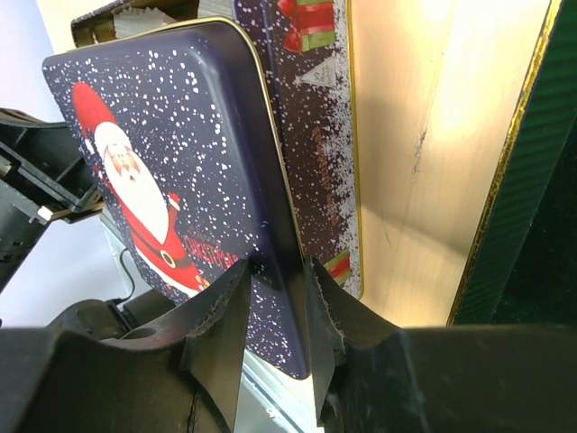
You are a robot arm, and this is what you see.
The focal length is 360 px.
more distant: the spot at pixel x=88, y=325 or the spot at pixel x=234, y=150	The spot at pixel x=88, y=325
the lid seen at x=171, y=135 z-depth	14 centimetres
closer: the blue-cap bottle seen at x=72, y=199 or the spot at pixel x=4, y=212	No blue-cap bottle visible
